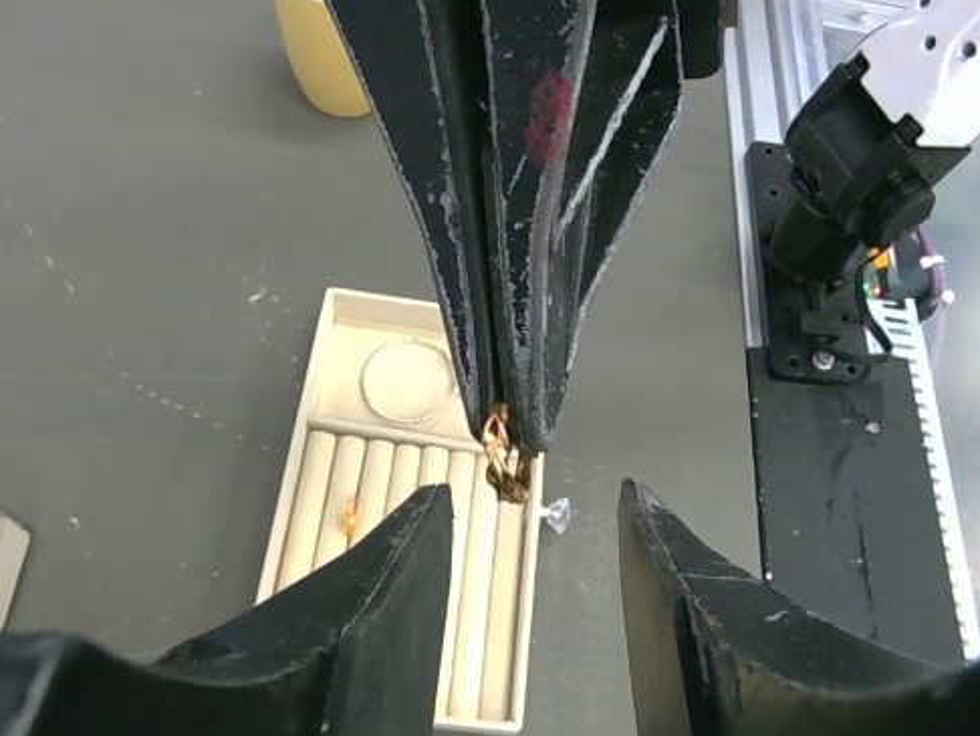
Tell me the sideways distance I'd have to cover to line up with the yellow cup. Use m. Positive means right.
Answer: -0.137
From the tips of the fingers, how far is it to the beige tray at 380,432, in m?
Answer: 0.297
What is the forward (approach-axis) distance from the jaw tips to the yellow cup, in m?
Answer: 0.404
